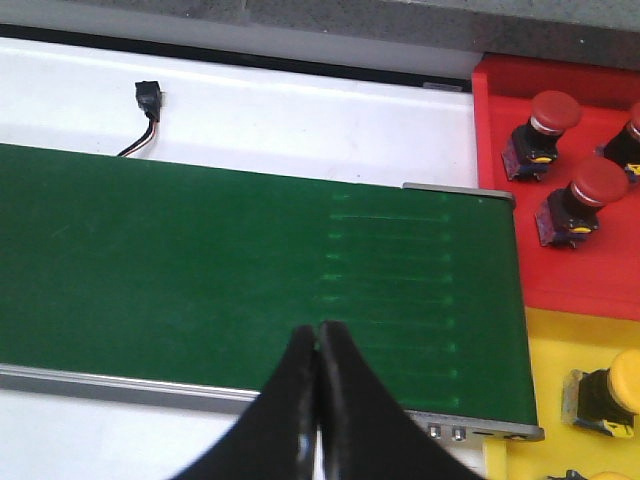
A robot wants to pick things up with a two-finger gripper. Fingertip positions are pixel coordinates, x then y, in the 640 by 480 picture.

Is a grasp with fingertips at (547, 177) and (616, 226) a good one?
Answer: Yes

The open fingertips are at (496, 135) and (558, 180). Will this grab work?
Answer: No

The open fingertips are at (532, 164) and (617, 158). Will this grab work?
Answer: No

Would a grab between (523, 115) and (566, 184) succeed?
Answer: No

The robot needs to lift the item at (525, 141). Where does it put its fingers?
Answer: [[506, 117], [576, 152]]

